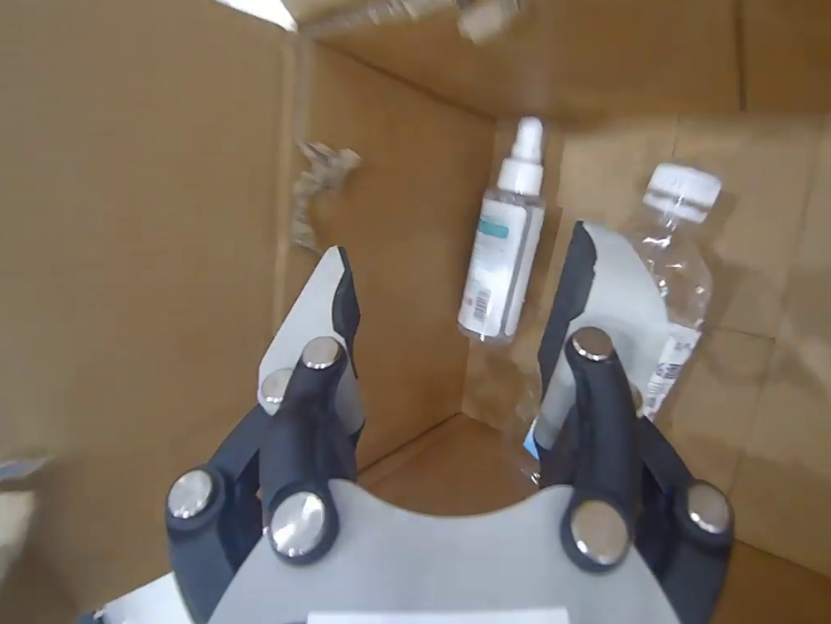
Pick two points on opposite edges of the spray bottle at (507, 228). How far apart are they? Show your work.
Actual size ≈ 4.0 cm
Endpoints: (478, 222), (540, 236)
Size in the image = √((540 − 478)² + (236 − 222)²) = 64 px
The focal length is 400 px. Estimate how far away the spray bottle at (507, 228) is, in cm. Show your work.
Distance from the camera = focal length × actual size / size in the image = 400 × 4.0 / 64 = 25.0 cm
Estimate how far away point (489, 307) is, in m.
0.255
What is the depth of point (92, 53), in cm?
11.2
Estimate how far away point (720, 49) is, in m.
0.128
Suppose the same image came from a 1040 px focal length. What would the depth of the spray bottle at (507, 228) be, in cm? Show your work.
Distance from the camera = focal length × actual size / size in the image = 1040 × 4.0 / 64 = 65.0 cm
